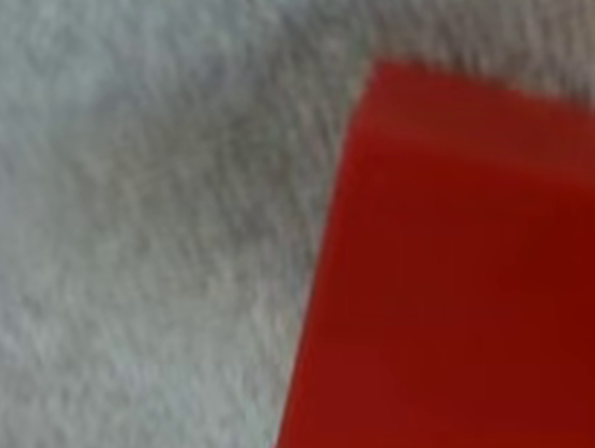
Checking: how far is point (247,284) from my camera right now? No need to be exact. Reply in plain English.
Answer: The depth is 0.18m.
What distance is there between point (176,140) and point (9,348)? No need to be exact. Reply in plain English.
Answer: About 0.04m apart.
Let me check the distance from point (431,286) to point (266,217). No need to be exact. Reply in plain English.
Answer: About 0.05m.
